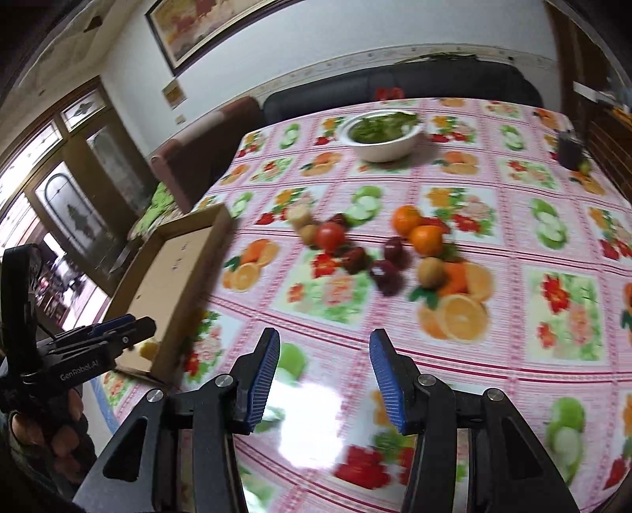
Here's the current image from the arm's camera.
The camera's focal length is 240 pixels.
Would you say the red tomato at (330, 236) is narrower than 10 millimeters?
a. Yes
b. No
b
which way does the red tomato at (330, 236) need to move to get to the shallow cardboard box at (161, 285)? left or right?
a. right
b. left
b
